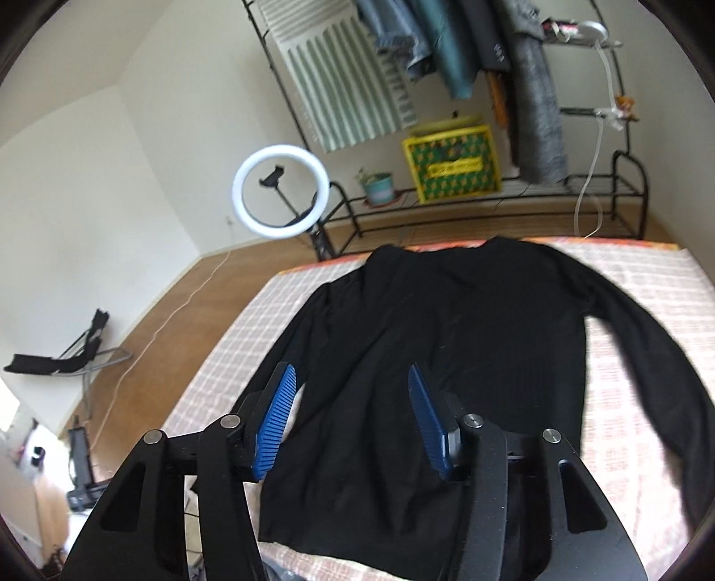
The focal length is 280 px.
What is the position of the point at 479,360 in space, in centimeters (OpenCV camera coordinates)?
(16.8, 8.3, 32.8)

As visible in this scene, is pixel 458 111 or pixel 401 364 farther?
pixel 458 111

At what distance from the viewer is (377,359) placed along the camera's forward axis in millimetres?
362

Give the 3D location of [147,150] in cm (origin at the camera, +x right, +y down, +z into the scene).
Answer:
(-185.9, -134.0, 169.6)

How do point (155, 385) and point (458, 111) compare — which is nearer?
point (458, 111)

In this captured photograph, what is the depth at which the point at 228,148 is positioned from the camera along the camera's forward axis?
1488 mm

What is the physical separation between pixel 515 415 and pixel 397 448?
0.140m

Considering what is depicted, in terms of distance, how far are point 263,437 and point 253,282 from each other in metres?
1.536

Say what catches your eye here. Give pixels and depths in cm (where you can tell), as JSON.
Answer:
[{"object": "black long-sleeved knit sweater", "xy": [446, 340], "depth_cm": 36.7}, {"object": "pink-and-white checked cloth", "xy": [647, 286]}]

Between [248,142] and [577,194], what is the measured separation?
173.9cm

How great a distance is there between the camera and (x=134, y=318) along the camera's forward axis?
1.812 m

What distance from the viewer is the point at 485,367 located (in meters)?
0.318

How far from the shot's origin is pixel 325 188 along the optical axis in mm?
624

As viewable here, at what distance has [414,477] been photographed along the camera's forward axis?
0.232m

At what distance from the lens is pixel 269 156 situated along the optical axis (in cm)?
54.0

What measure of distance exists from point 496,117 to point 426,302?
2.602ft

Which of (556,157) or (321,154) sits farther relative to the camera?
(321,154)

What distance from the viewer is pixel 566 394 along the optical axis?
0.775 feet
